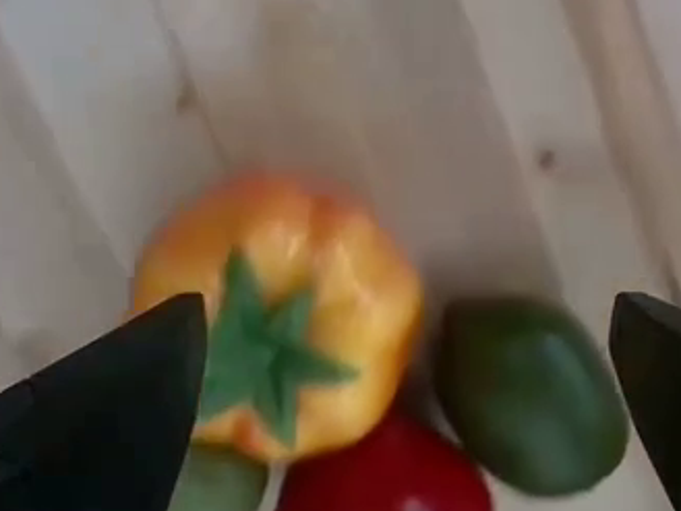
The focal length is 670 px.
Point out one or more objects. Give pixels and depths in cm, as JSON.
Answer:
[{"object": "orange-yellow tomato", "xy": [274, 313], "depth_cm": 17.0}]

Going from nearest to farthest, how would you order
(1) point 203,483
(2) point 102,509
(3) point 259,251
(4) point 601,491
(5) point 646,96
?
(2) point 102,509 → (3) point 259,251 → (1) point 203,483 → (5) point 646,96 → (4) point 601,491

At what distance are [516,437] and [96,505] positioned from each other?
0.507 ft

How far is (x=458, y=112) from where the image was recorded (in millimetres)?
218

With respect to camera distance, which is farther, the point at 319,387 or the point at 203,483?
the point at 203,483

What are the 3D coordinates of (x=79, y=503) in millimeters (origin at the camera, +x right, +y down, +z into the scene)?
(-26, 25, 69)

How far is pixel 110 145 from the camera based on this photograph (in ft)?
0.698

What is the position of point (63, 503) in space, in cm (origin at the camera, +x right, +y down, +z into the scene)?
(-2.6, 2.4, 6.6)

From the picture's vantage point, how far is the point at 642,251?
23.6cm

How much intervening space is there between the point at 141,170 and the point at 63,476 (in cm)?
16.1

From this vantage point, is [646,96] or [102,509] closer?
[102,509]

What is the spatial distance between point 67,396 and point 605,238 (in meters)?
0.203

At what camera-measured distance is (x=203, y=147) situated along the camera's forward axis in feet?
0.705

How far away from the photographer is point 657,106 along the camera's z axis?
223 millimetres

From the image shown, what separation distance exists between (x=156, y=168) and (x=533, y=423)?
140mm

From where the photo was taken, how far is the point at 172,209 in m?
0.220

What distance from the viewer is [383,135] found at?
0.218 metres

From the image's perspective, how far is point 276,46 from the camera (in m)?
0.208
